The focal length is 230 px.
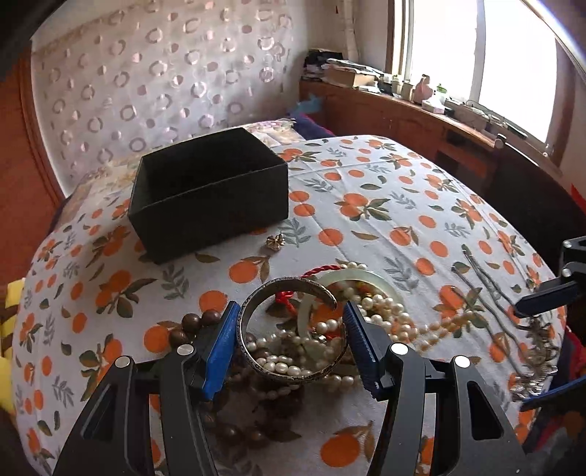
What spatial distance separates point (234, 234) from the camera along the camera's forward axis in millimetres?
186

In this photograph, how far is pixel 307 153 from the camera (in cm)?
31.2

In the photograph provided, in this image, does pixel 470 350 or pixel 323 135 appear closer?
pixel 470 350

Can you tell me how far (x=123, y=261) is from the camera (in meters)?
0.170

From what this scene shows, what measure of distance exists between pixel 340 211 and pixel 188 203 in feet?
0.461

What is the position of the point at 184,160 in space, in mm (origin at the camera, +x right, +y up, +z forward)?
(-124, 102, 225)

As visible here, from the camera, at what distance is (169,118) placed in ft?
4.849

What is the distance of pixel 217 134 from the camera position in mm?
227

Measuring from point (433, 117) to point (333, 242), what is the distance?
50.24 inches

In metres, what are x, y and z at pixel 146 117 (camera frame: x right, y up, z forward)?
(-1.228, 1.104, 1.353)

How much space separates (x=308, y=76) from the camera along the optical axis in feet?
5.574

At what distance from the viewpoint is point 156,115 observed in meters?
1.397

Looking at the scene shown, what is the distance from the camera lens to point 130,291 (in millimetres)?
149

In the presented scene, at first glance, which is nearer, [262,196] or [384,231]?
[262,196]

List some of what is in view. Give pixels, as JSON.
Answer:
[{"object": "silver bangle", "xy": [290, 328]}]

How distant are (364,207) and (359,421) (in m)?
0.193

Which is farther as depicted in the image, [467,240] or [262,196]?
[467,240]

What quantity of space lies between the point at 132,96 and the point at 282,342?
2098 millimetres
